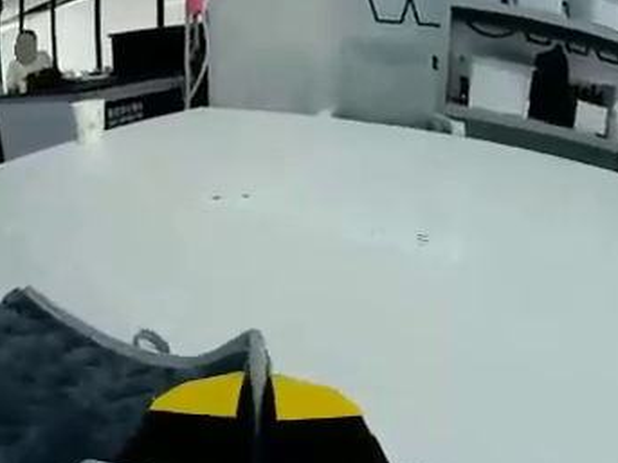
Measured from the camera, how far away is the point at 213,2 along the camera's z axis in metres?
2.281

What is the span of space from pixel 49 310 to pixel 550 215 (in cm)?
54.6

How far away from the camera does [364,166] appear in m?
0.568

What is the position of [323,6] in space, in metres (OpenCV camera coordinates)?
(0.140, -1.445, 2.153)

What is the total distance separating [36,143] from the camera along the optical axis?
6.541 feet

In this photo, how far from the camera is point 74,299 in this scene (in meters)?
0.234

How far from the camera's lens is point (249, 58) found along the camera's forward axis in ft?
7.827

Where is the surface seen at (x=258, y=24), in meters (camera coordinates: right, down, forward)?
(-0.303, -1.393, 2.274)

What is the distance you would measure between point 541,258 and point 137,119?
2443mm

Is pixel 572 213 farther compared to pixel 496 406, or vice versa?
pixel 572 213

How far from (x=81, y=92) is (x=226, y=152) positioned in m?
1.763

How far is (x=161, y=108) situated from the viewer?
7.892 ft

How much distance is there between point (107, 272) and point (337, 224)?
22.1 cm

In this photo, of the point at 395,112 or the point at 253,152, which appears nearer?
the point at 253,152

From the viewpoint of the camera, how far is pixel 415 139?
2.534ft

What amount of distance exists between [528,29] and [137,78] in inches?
103.37

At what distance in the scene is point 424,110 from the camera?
1724mm

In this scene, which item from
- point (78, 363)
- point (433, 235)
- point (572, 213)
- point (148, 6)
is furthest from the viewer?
point (148, 6)

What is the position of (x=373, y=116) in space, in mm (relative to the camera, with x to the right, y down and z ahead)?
(342, -578, 1860)

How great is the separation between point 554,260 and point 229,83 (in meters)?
2.552

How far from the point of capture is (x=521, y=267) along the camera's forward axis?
316 mm

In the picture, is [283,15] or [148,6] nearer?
[283,15]

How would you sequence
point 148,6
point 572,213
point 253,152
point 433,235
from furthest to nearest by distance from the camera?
point 148,6 → point 253,152 → point 572,213 → point 433,235
